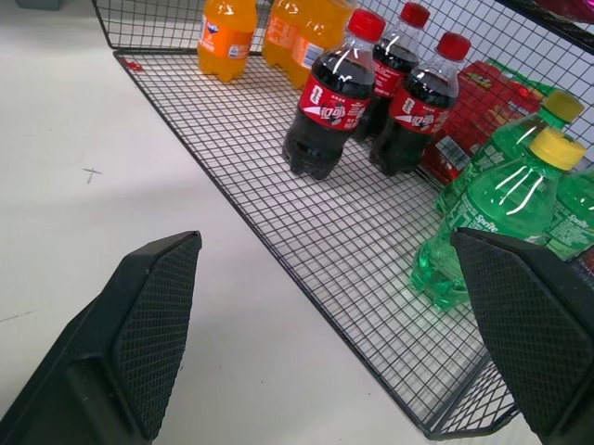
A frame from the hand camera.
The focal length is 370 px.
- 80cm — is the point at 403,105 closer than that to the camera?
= yes
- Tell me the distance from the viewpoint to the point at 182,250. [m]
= 0.090
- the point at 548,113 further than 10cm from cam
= yes
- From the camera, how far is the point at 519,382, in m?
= 0.073
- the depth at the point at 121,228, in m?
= 0.265
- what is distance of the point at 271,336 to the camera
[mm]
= 248
